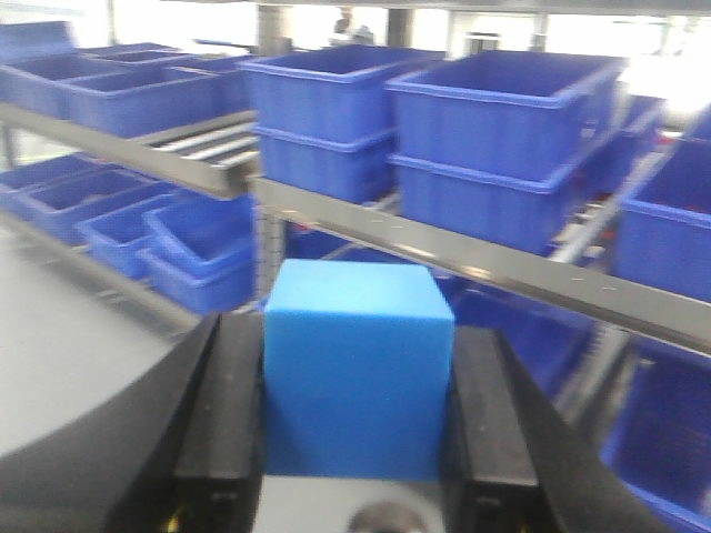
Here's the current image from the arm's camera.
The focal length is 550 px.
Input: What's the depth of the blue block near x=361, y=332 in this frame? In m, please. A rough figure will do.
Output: Roughly 0.10 m.
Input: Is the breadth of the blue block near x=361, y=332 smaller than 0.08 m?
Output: Yep
